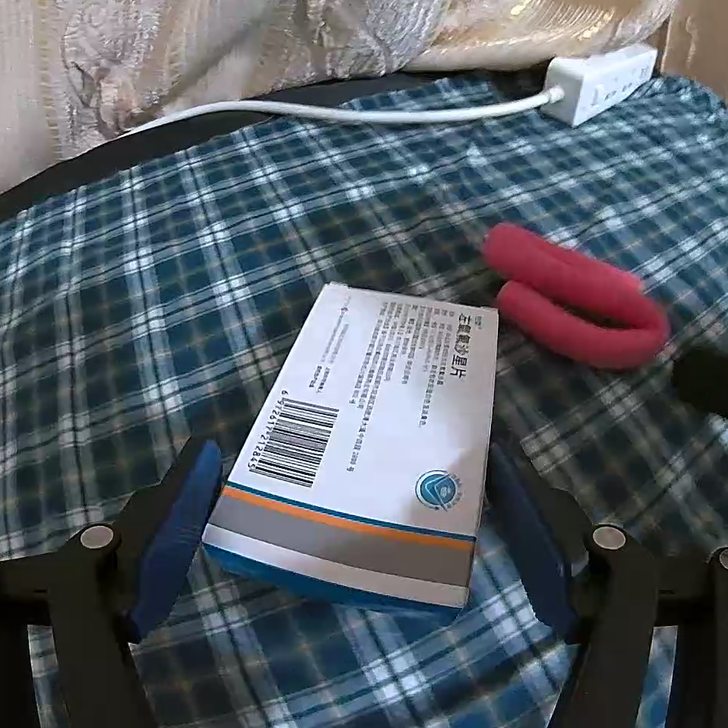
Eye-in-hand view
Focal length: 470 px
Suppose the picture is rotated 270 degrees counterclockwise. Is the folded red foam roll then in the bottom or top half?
Bottom.
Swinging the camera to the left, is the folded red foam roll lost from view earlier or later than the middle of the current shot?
Earlier.
